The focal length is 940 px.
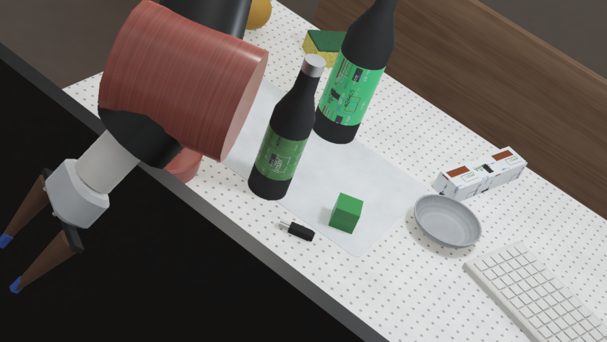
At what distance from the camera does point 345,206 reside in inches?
53.35

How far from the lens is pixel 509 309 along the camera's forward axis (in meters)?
1.337

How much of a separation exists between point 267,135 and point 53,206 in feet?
1.672

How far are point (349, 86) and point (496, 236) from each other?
328mm

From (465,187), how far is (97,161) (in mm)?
783

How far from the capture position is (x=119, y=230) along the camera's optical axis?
3.367 ft

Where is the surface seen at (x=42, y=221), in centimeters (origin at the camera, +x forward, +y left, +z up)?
(110.3, 30.5, -5.9)

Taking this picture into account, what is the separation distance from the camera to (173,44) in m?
0.790

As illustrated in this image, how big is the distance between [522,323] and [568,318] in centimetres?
7.8

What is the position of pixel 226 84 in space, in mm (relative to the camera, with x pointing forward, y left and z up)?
(783, 64, 72)

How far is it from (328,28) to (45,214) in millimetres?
1082

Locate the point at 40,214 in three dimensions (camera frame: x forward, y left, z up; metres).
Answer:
(1.099, 0.306, -0.051)

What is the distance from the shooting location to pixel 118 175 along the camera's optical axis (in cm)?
84.7

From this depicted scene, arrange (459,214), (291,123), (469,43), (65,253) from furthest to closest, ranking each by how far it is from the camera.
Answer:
(469,43)
(459,214)
(291,123)
(65,253)

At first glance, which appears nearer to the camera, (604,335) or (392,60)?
(604,335)

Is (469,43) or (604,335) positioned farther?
(469,43)

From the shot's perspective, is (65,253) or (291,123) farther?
(291,123)

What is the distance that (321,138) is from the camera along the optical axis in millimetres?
1526

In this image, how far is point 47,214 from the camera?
42.96 inches

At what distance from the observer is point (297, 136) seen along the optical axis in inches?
51.09

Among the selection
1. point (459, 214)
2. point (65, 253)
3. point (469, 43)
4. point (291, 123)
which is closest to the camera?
point (65, 253)

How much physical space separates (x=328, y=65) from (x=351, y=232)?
42.4cm

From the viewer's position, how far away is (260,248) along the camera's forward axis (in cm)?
93.0
